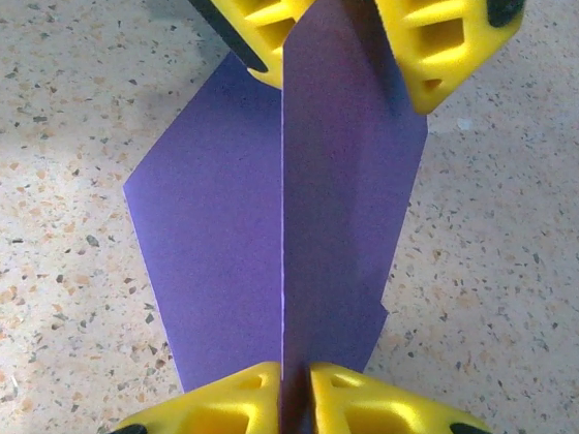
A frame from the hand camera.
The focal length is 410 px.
Pixel column 286, row 399 or the table located at column 51, row 249, which one's closer?
Answer: pixel column 286, row 399
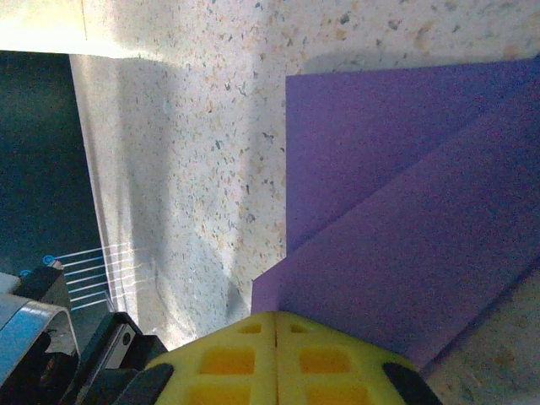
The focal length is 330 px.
Pixel column 326, row 145 or pixel column 235, row 257, which one's closer?
Answer: pixel column 326, row 145
